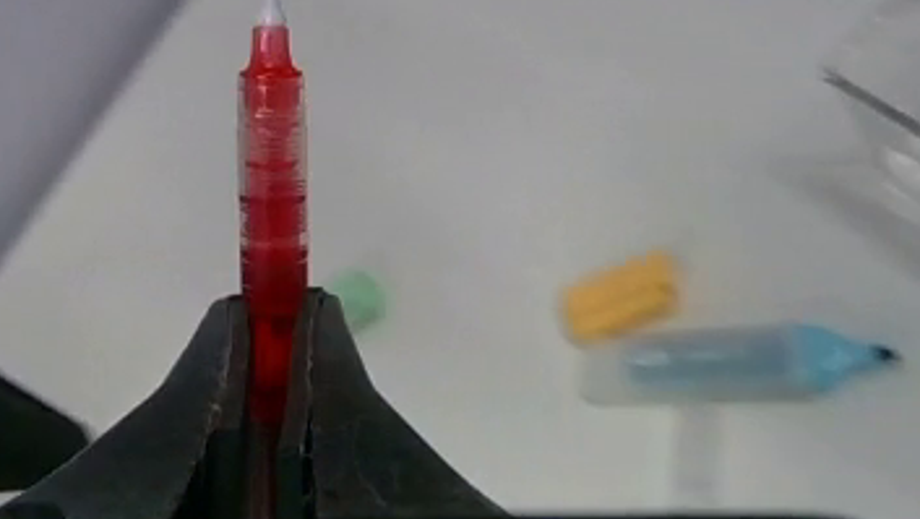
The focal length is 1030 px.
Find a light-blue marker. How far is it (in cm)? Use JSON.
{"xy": [762, 363], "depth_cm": 34.0}
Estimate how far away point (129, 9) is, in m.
0.70
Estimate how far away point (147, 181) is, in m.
0.61
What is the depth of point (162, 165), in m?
0.61
